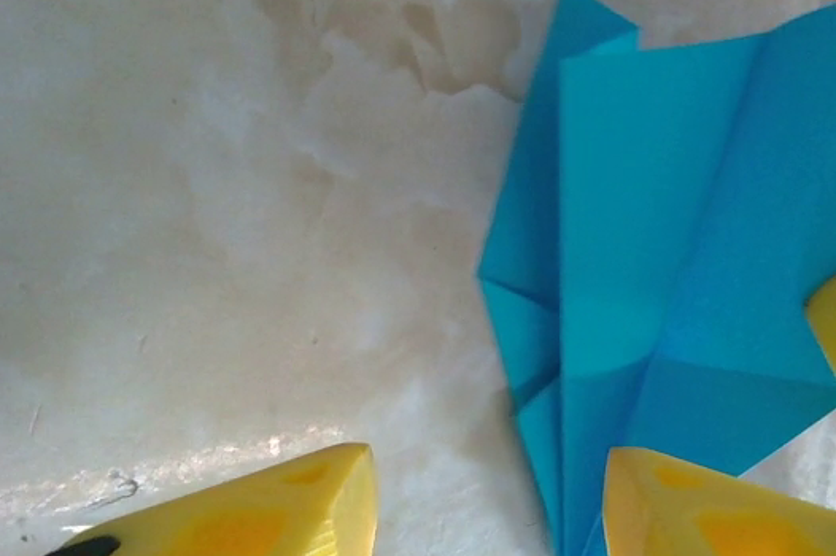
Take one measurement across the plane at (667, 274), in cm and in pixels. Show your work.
Real size: about 8.7 cm
Opposite edges: (488, 233), (802, 306)
Size in the image = sqrt((802 - 488)^2 + (306 - 233)^2) = 322 px
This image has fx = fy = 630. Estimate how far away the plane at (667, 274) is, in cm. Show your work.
Distance from the camera = focal length * real size / size in the image = 630 * 8.7 / 322 = 17.0 cm
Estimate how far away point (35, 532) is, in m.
0.112
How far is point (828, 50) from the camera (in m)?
0.151
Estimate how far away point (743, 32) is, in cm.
26.4
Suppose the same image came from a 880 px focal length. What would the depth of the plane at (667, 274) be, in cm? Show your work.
Distance from the camera = focal length * real size / size in the image = 880 * 8.7 / 322 = 23.8 cm
